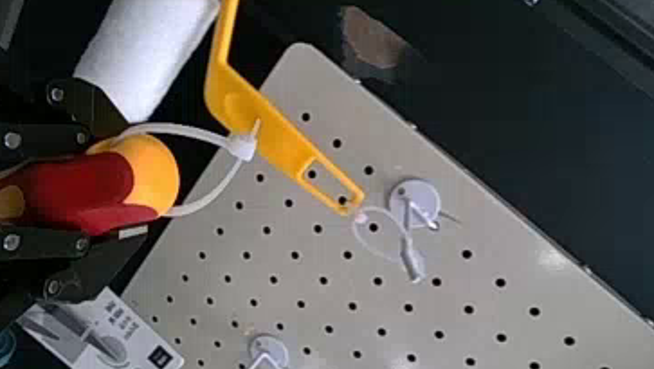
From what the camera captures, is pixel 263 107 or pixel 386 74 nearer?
pixel 263 107

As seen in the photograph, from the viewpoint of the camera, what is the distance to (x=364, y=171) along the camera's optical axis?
27.6 cm

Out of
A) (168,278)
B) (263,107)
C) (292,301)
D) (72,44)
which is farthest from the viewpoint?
(72,44)

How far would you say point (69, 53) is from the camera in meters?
0.360

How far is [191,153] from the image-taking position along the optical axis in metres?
0.319

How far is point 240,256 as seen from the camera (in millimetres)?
312

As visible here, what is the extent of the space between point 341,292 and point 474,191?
12.1 centimetres

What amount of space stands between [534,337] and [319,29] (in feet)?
0.872

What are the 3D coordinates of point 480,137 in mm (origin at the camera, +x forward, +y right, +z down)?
(279, 107, -33)

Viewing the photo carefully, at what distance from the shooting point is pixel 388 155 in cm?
27.0

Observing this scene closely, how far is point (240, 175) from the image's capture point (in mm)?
298

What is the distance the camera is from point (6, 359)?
0.245 meters

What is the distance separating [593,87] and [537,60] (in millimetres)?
38

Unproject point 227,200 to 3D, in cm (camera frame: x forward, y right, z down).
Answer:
(30.5, -7.9, 1.3)

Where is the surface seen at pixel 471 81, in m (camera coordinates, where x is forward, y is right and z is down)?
(0.274, 0.099, -0.071)

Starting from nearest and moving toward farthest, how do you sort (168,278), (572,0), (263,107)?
(263,107) < (572,0) < (168,278)

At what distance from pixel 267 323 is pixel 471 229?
176 millimetres

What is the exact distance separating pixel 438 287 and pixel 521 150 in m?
0.110

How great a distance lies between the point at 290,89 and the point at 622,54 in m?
0.210

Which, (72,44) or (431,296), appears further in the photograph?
(72,44)

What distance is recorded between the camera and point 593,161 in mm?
264

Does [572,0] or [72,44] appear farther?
[72,44]

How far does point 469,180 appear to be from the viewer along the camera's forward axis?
0.260 m
